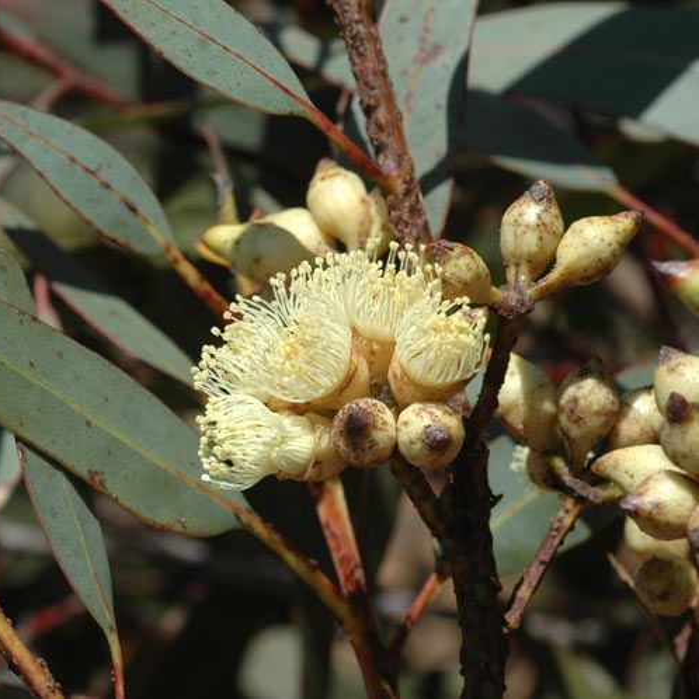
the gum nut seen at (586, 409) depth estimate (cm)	30
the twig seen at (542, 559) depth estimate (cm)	30
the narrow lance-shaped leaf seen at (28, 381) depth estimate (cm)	31
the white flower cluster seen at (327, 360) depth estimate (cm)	30
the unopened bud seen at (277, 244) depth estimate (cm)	33
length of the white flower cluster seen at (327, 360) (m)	0.05
